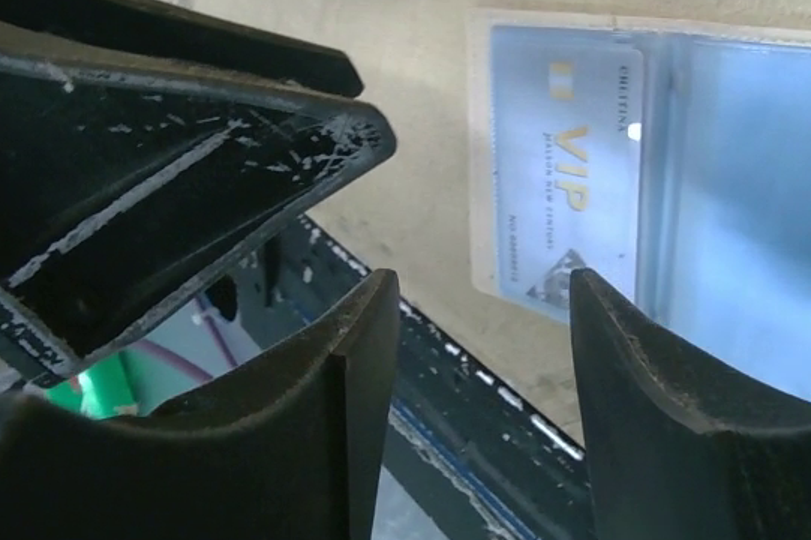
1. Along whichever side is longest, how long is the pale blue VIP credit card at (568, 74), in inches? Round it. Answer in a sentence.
The object referred to as the pale blue VIP credit card at (568, 74) is roughly 4in long.
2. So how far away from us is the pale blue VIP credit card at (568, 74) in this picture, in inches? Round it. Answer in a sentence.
The camera sees the pale blue VIP credit card at (568, 74) at a depth of 8in.
